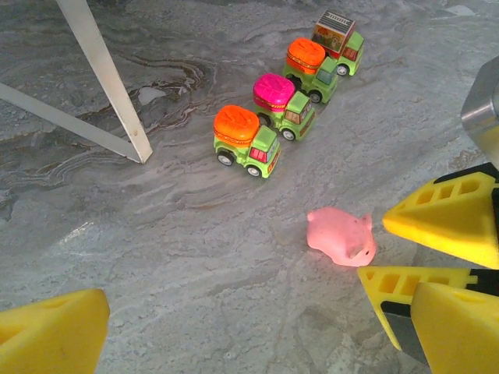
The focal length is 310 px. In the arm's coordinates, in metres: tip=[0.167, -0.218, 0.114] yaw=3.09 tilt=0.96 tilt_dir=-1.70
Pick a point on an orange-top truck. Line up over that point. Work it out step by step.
Orange-top truck: at (245, 140)
Going straight down, the gripper lands at: (239, 328)
Error right in the image ~ 0.000 m
Error up in the image ~ 0.112 m
Image right, in the arm's axes = (cos(yaw), sin(yaw)) = (cos(3.09), sin(3.09)) = (-0.999, 0.052)
Image up, in the arm's axes = (-sin(yaw), cos(yaw)) = (-0.052, -0.999)
Move = error right * image right + error up * image up = 0.000 * (-0.999, 0.052) + 0.112 * (-0.052, -0.999) = (-0.006, -0.112) m
Goal = tip + move = (0.167, -0.218) + (-0.006, -0.112) = (0.161, -0.330) m
Length of the move = sqrt((-0.006)**2 + (-0.112)**2) = 0.112 m
Already lined up (within 0.02 m)? 0.112 >= 0.02, so no
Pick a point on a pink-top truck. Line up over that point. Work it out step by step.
Pink-top truck: at (285, 104)
Going straight down, the gripper lands at: (239, 328)
Error right in the image ~ 0.029 m
Error up in the image ~ 0.149 m
Image right, in the arm's axes = (cos(yaw), sin(yaw)) = (cos(3.09), sin(3.09)) = (-0.999, 0.052)
Image up, in the arm's axes = (-sin(yaw), cos(yaw)) = (-0.052, -0.999)
Move = error right * image right + error up * image up = 0.029 * (-0.999, 0.052) + 0.149 * (-0.052, -0.999) = (-0.037, -0.147) m
Goal = tip + move = (0.167, -0.218) + (-0.037, -0.147) = (0.130, -0.365) m
Length of the move = sqrt((-0.037)**2 + (-0.147)**2) = 0.152 m
Already lined up (within 0.02 m)? 0.152 >= 0.02, so no
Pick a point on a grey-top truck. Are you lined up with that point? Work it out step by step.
Grey-top truck: at (339, 36)
Going straight down, the gripper lands at: (239, 328)
Error right in the image ~ 0.077 m
Error up in the image ~ 0.222 m
Image right, in the arm's axes = (cos(yaw), sin(yaw)) = (cos(3.09), sin(3.09)) = (-0.999, 0.052)
Image up, in the arm's axes = (-sin(yaw), cos(yaw)) = (-0.052, -0.999)
Move = error right * image right + error up * image up = 0.077 * (-0.999, 0.052) + 0.222 * (-0.052, -0.999) = (-0.088, -0.218) m
Goal = tip + move = (0.167, -0.218) + (-0.088, -0.218) = (0.079, -0.436) m
Length of the move = sqrt((-0.088)**2 + (-0.218)**2) = 0.235 m
Lined up (within 0.02 m)? 0.235 >= 0.02, so no
